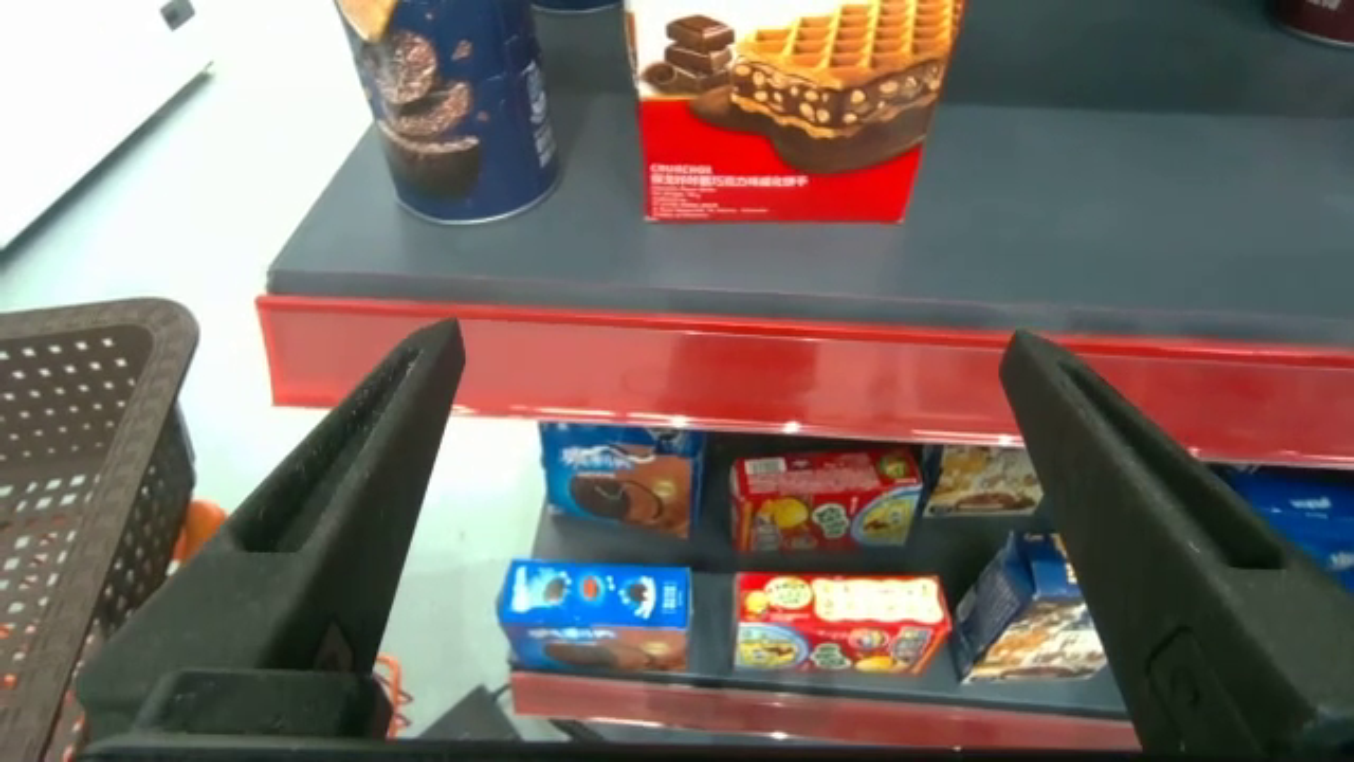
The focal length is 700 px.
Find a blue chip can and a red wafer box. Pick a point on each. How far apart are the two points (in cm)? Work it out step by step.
Blue chip can: at (458, 106), depth ~ 22.7 cm
Red wafer box: at (794, 106), depth ~ 22.2 cm
Offset across the image ~ 11.0 cm
Depth offset = 22.7 - 22.2 = 0.5 cm
Distance = sqrt(offset across the image**2 + depth offset**2) = sqrt(11.0**2 + 0.5**2) = 11.0 cm
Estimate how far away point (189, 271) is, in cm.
175.7
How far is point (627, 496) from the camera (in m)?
0.606
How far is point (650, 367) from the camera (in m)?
0.237
